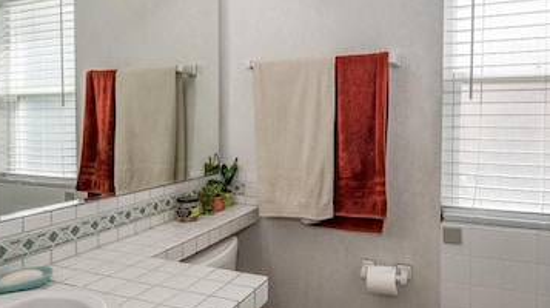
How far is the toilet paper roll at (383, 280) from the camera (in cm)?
156.6
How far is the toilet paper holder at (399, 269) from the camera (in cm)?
159.1
